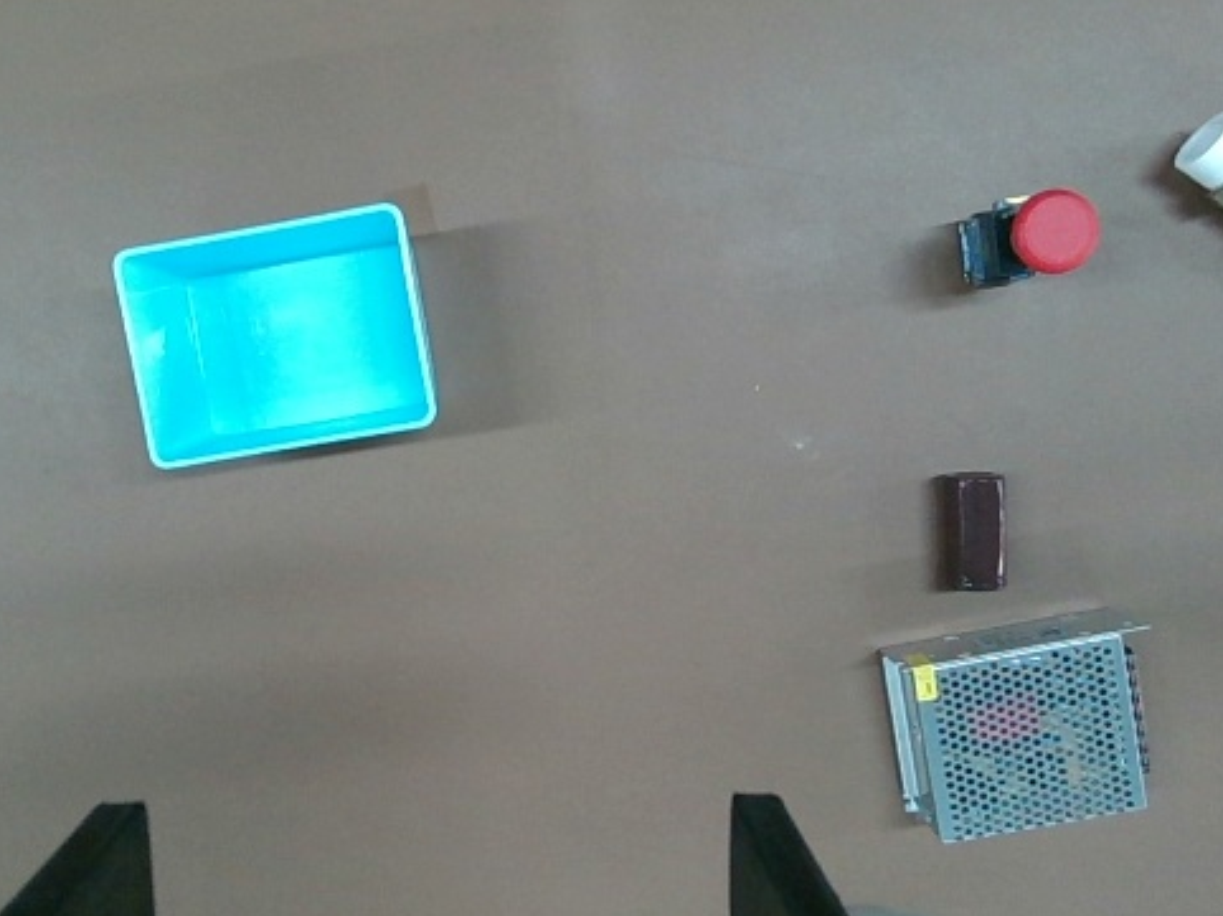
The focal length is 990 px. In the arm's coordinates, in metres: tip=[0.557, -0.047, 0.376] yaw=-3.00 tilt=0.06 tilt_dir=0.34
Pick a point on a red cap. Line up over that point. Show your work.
Red cap: at (1054, 224)
Where the gripper would land: (529, 491)
Error right in the image ≈ 0.249 m
Error up in the image ≈ 0.132 m
Image right, in the arm's axes = (cos(yaw), sin(yaw)) = (cos(-3.00), sin(-3.00)) = (-0.990, -0.141)
Image up, in the arm's axes = (-sin(yaw), cos(yaw)) = (0.141, -0.990)
Move = error right * image right + error up * image up = 0.249 * (-0.990, -0.141) + 0.132 * (0.141, -0.990) = (-0.228, -0.166) m
New position = tip + move = (0.557, -0.047) + (-0.228, -0.166) = (0.329, -0.213) m
Length of the move = sqrt((-0.228)^2 + (-0.166)^2) = 0.282 m
Lined up before the move (within 0.02 m)? 0.282 >= 0.02, so no
